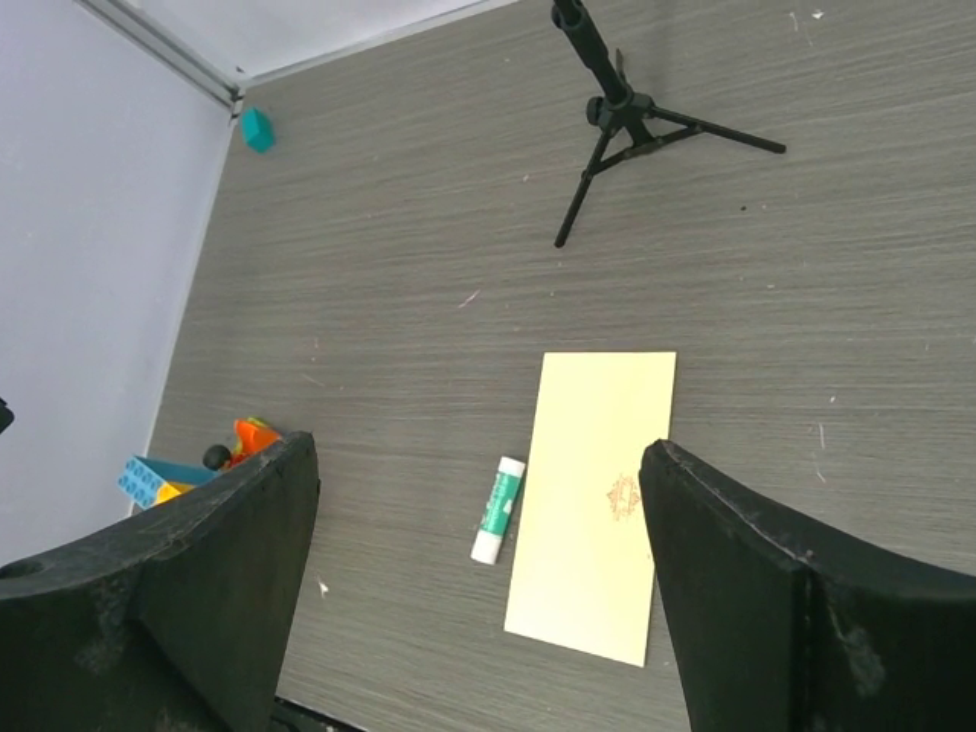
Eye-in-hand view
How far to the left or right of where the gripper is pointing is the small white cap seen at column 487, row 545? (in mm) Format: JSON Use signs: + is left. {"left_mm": -1}
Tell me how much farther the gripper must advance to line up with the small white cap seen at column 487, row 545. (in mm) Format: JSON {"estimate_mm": 142}
